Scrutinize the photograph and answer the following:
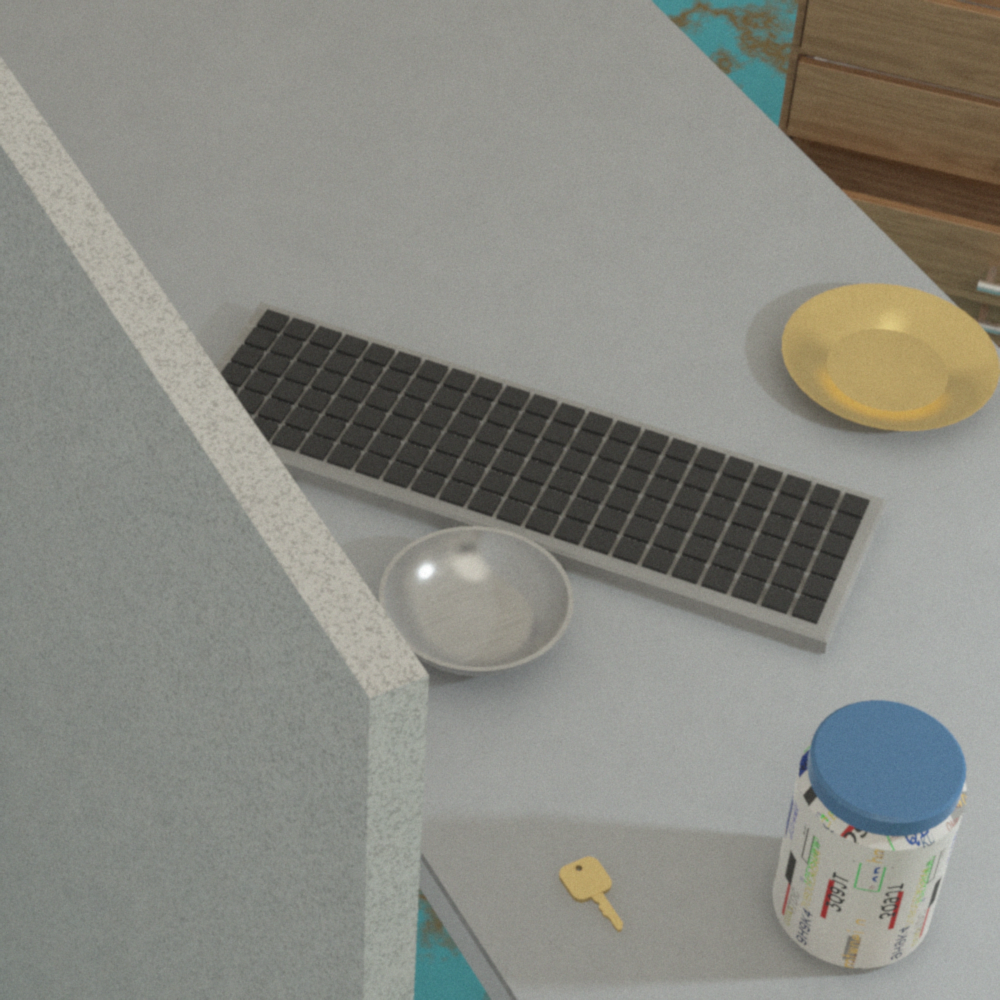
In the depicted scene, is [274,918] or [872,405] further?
[872,405]

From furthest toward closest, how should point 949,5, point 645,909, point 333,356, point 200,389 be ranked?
1. point 949,5
2. point 333,356
3. point 645,909
4. point 200,389

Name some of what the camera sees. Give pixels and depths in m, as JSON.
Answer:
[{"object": "bowl", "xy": [477, 600], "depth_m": 1.505}, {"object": "keyboard", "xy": [554, 476], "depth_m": 1.563}]

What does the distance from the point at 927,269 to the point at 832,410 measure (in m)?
0.994

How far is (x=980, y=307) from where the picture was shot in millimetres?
2662

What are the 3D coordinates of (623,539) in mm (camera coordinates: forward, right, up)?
(1529, 75, -24)

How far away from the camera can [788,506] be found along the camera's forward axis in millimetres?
1556

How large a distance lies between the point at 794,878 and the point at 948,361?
1.585 ft

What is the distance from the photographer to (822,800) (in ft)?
4.156

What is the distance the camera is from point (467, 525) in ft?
5.050

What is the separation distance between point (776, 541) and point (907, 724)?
0.863 feet

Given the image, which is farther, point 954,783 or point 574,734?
point 574,734

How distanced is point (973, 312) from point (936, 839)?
1480mm

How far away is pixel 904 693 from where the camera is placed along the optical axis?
1.477m

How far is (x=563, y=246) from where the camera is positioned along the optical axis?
1746mm

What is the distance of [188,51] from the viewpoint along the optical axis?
1.882m

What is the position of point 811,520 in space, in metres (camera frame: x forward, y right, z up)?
(1.548, 0.192, -0.013)

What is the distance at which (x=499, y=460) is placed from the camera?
157.1 centimetres
